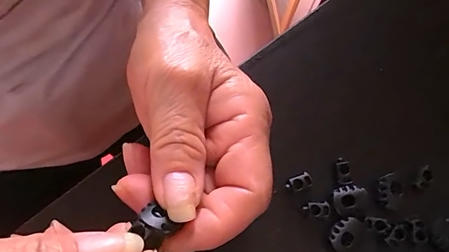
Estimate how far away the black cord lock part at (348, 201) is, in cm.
21.2
